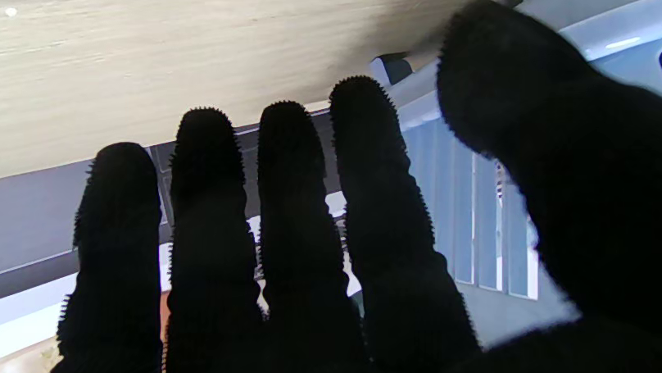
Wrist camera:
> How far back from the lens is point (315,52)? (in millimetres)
About 299 mm.
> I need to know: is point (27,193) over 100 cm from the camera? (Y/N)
N
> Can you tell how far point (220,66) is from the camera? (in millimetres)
Estimated at 269 mm.
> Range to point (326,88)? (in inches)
16.4 in.
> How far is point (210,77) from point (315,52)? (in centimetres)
That's roughly 7.3 cm.
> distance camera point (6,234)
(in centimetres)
The depth is 47.9 cm.
